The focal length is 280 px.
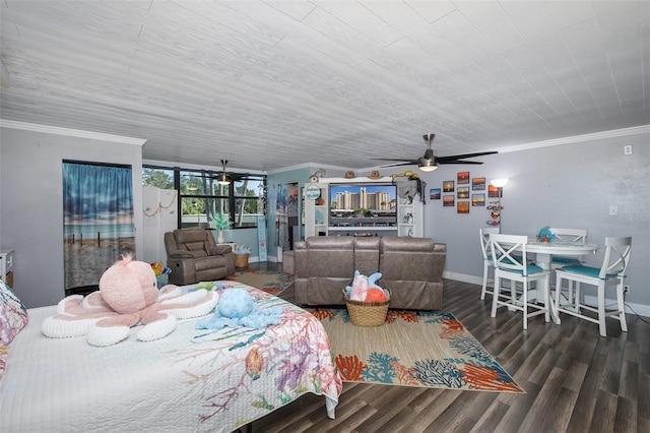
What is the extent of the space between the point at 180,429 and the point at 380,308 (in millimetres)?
2253

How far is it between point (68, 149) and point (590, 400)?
5.87 meters

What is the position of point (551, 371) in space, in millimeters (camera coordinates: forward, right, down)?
(2277, 1875, 1279)

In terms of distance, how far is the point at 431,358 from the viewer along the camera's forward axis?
8.13ft

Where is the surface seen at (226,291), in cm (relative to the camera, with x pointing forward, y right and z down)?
(171, -61, 46)

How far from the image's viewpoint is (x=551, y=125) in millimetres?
3486

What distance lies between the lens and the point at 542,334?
9.66ft

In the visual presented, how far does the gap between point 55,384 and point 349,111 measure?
292 cm

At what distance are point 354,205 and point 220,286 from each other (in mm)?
4182

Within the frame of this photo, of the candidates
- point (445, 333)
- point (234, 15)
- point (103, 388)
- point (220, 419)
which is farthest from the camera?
point (445, 333)

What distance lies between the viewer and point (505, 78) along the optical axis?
226 cm

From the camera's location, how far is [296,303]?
12.9ft

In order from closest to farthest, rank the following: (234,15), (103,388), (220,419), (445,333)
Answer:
(103,388), (220,419), (234,15), (445,333)

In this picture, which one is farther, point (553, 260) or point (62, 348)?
point (553, 260)

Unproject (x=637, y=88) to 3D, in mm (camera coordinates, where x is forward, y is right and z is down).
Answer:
(2457, 2783, -1136)

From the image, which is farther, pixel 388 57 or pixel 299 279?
pixel 299 279

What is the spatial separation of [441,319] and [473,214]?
100 inches

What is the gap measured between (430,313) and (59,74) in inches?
174

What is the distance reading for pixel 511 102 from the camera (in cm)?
274

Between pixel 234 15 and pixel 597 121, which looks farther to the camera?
pixel 597 121

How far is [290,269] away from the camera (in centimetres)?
573

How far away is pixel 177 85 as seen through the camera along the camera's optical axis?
2363 mm

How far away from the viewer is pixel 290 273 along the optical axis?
5.83 m
